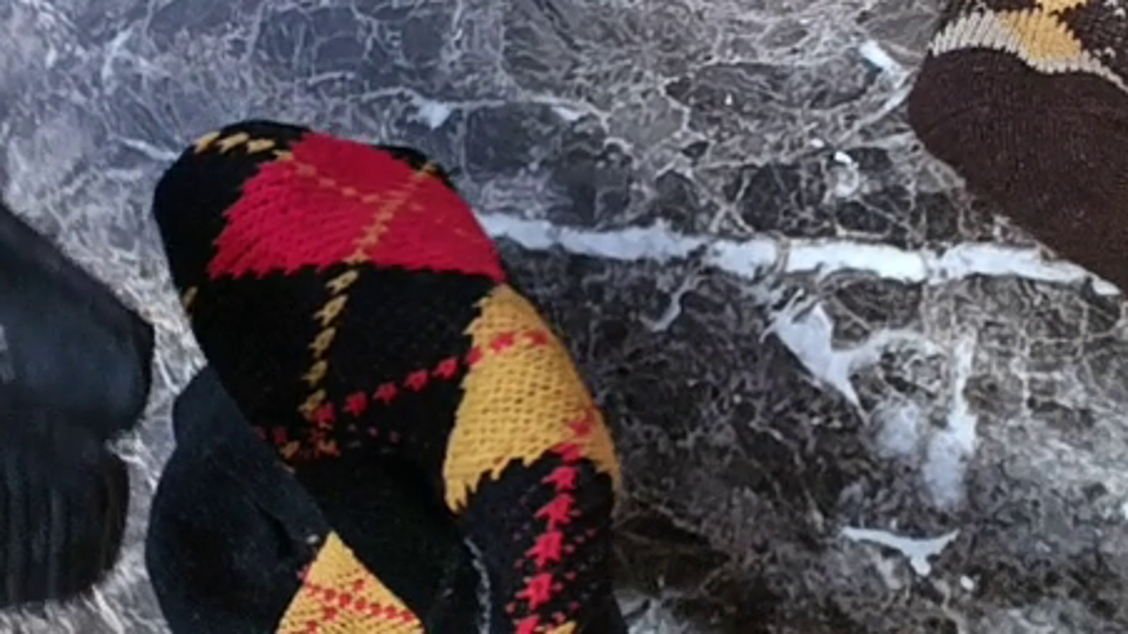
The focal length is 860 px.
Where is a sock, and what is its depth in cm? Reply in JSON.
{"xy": [360, 325], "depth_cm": 9.4}
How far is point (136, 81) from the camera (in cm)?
24.7
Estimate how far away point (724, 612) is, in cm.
12.5
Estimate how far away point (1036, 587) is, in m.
0.105
